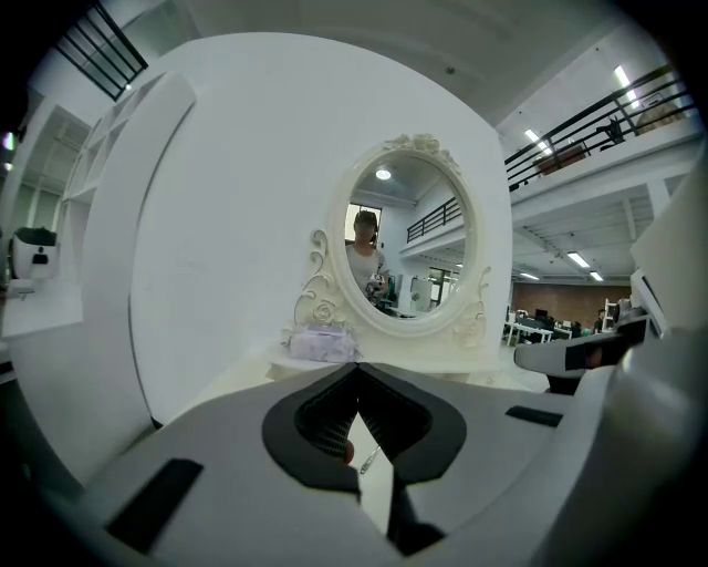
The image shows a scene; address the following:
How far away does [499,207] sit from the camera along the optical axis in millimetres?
547

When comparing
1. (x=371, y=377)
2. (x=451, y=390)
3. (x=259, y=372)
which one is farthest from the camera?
(x=259, y=372)

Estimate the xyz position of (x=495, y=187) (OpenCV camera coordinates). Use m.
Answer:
(0.607, -0.414, 0.543)

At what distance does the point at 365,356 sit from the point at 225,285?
0.48 metres

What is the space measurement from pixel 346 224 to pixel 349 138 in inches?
12.16

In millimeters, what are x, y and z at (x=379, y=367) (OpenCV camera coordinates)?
(16, 53, 99)

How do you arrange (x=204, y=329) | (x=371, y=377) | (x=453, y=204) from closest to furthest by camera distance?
(x=371, y=377) → (x=204, y=329) → (x=453, y=204)

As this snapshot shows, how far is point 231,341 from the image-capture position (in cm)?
45.1

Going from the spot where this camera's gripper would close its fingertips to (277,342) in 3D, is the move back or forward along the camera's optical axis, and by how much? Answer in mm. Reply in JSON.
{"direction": "forward", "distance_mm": 291}

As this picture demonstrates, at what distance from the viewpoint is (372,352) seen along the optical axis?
0.47 metres

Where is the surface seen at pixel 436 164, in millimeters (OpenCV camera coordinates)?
(291, -425, 493)

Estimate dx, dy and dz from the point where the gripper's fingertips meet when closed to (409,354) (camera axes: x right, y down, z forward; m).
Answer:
(0.162, 0.171, 0.375)

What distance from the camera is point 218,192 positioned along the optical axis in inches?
17.11

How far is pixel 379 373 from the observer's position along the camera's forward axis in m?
0.09

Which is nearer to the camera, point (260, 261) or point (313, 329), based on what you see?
point (313, 329)

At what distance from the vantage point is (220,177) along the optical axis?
43.3 cm

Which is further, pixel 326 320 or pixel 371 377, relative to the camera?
pixel 326 320

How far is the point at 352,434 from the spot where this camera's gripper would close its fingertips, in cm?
27.0

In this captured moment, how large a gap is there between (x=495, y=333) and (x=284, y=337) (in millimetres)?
788

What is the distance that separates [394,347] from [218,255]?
0.62 meters

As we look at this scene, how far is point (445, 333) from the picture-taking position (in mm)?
505

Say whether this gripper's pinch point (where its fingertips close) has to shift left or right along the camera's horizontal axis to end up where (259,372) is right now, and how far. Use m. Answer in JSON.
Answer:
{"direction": "left", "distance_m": 0.202}

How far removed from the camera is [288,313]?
45.8cm

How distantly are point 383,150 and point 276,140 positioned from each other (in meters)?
0.37

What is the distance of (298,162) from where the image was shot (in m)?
0.45

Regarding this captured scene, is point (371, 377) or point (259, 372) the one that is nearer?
point (371, 377)
